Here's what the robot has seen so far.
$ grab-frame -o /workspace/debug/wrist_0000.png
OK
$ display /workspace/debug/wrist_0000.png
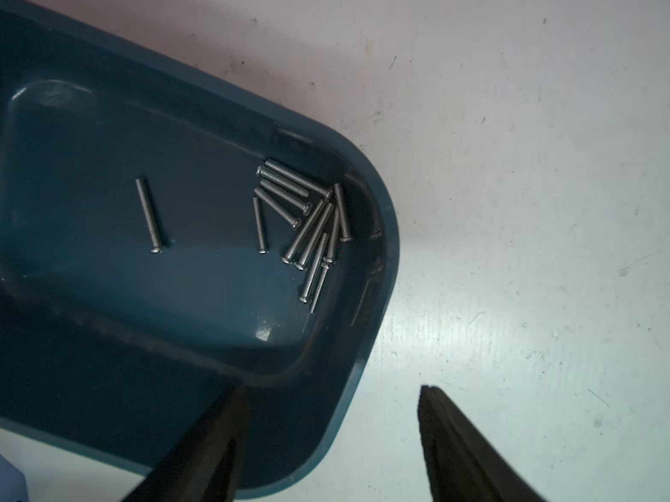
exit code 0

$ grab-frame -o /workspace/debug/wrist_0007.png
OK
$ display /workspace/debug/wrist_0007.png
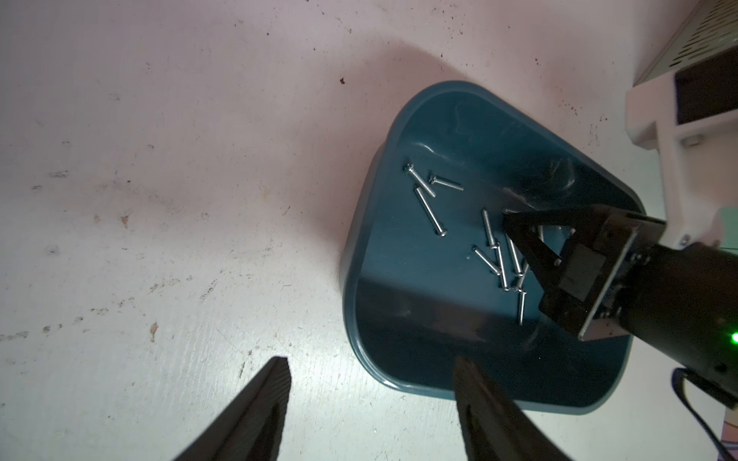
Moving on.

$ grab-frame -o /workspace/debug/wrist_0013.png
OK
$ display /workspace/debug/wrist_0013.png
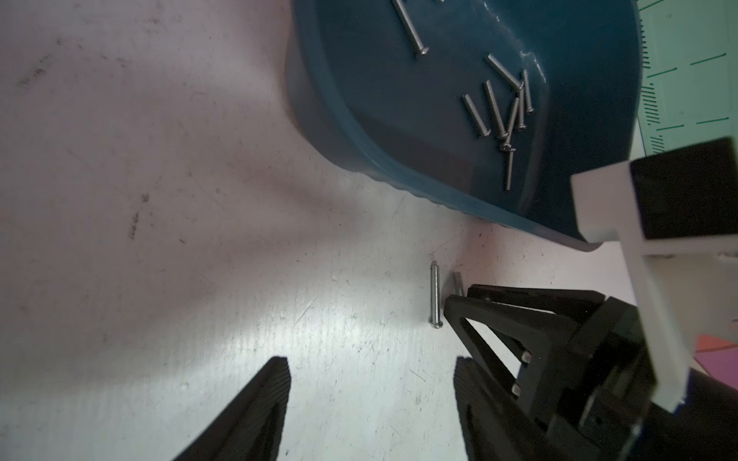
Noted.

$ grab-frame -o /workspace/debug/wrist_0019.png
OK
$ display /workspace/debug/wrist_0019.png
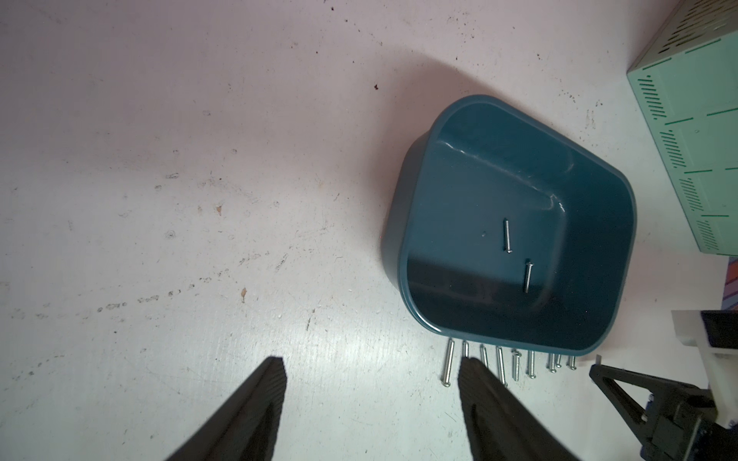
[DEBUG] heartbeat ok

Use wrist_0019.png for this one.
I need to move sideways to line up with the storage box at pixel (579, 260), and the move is 234 mm right.
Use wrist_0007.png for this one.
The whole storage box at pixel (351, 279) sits 41 mm from the gripper's fingertips.
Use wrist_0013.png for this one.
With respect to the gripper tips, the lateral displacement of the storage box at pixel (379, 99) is 6 mm right.
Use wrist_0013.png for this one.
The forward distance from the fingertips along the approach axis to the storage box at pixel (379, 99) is 105 mm.
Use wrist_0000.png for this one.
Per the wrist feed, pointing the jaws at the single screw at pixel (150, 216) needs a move up.
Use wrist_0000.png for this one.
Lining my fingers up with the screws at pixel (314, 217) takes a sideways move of 9 mm left.
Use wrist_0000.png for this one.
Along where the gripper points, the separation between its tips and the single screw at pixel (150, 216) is 103 mm.
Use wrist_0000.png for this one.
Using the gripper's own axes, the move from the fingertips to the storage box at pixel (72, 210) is 160 mm left, 23 mm up and 106 mm forward.
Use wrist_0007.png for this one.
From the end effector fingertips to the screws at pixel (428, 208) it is 137 mm.
